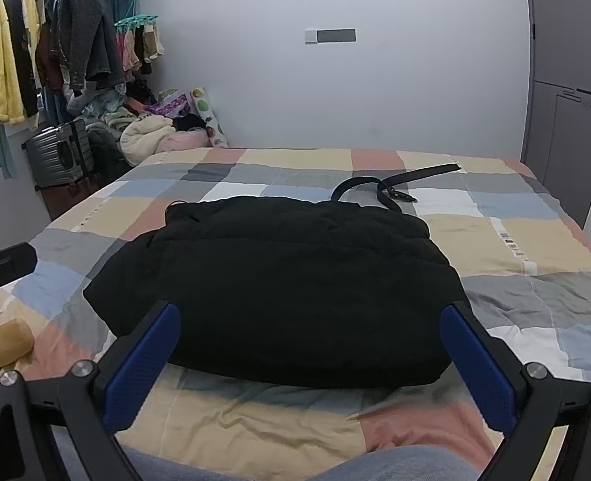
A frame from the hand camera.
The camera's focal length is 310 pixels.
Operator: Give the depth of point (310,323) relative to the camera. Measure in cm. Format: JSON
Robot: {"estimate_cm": 33.2}
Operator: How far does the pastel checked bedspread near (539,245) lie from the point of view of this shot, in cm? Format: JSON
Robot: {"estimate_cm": 53.0}
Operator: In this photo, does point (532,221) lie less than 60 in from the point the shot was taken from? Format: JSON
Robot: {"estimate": true}
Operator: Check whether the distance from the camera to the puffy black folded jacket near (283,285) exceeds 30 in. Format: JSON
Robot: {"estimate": false}
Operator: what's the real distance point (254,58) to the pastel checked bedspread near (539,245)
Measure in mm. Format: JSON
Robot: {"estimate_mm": 1982}
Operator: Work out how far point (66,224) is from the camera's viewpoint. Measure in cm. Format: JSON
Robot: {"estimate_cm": 83.1}
